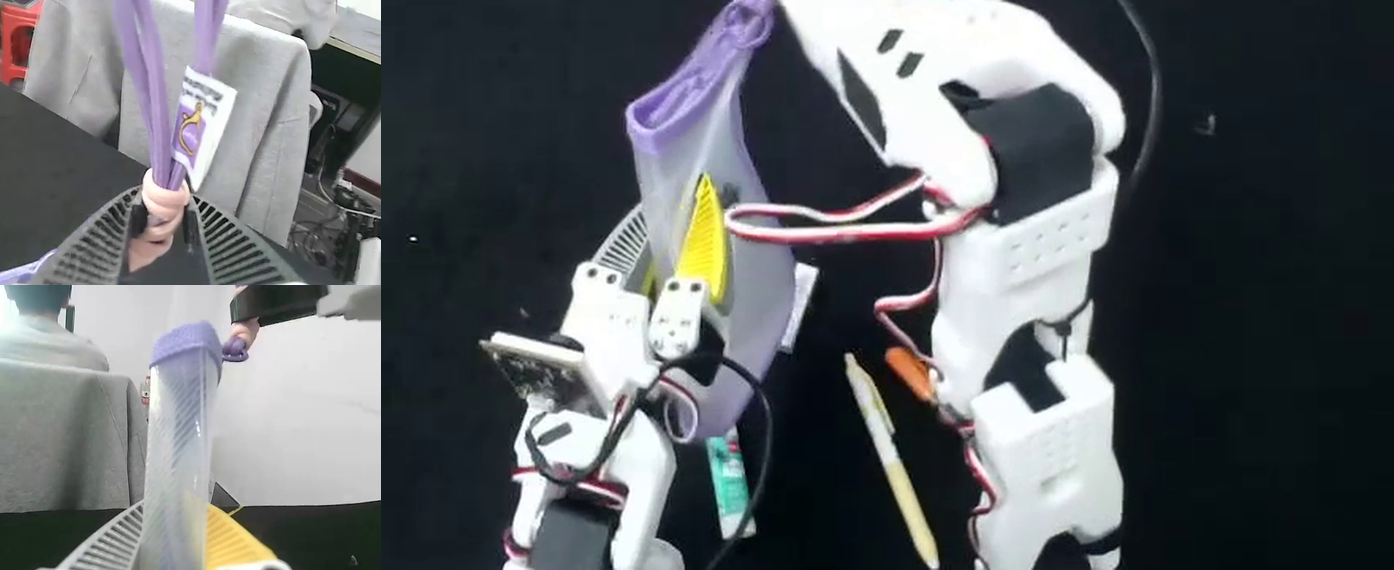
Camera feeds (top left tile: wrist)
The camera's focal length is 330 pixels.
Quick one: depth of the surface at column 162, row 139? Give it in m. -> 0.115 m
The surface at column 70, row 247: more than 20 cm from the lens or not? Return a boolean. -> False
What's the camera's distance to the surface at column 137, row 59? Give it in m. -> 0.106 m
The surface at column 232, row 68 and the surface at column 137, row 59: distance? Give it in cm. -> 41.6 cm
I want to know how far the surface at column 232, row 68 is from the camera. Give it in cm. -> 50.4 cm
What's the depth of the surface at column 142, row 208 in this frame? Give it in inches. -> 4.7 in
